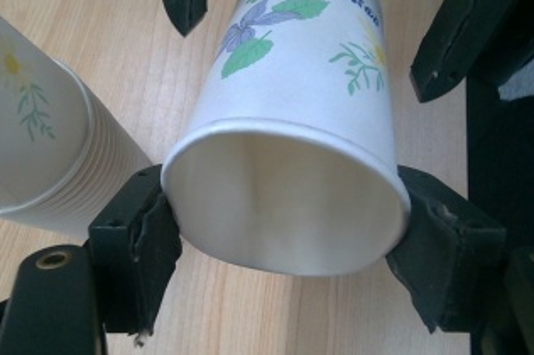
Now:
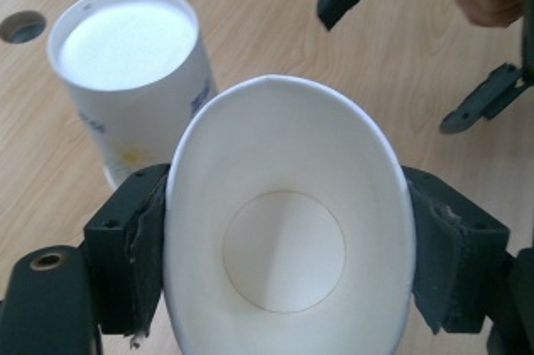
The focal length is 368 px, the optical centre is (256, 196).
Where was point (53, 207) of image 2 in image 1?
out of view
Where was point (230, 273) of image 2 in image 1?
hidden
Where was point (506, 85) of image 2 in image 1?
moved
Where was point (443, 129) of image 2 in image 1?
moved
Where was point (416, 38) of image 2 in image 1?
out of view
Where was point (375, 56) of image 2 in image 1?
out of view
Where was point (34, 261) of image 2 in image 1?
on the gripper
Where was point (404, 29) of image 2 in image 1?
out of view
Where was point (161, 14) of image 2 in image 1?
out of view
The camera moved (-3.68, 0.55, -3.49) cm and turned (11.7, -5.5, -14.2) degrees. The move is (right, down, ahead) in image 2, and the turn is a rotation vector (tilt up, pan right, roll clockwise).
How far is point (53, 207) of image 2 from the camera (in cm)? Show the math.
In image 1: out of view, so can't triangulate
Estimated depth ≈ 29.5 cm
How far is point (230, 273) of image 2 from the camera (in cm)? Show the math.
In image 1: hidden, so can't triangulate
Estimated depth ≈ 12.3 cm
